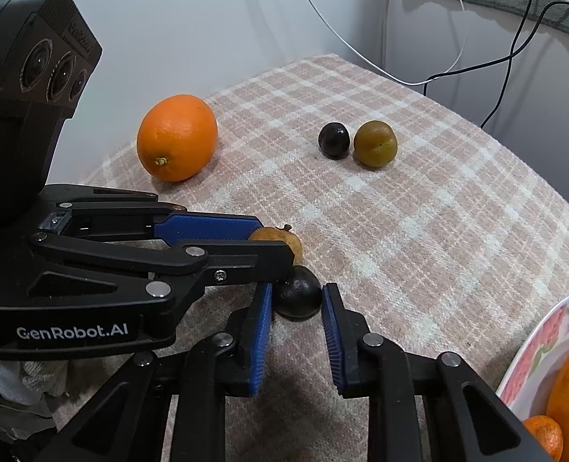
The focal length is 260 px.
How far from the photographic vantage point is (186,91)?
263 mm

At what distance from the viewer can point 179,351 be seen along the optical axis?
12.4cm

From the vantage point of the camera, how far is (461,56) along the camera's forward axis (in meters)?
0.260

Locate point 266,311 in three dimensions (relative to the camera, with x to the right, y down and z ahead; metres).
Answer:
(-0.007, 0.032, 0.102)

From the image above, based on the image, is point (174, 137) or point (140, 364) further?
point (174, 137)

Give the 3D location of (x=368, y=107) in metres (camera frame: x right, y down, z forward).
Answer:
(0.081, -0.120, 0.223)

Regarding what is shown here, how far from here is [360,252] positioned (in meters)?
0.145

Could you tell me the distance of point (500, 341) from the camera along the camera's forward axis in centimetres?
9.9

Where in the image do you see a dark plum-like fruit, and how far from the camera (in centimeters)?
[298, 291], 11.8 centimeters

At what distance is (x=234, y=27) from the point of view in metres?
0.236

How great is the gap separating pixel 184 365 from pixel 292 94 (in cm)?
26.4

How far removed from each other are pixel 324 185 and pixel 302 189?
0.051 feet

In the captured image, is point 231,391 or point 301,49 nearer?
point 231,391

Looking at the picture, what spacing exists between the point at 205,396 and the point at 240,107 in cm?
25.8

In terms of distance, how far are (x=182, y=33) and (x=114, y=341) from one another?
297mm

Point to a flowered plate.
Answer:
(546, 338)

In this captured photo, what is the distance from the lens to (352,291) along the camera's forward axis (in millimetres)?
133

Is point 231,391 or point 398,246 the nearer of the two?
point 231,391

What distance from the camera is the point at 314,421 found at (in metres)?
0.097

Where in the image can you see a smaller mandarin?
(544,438)
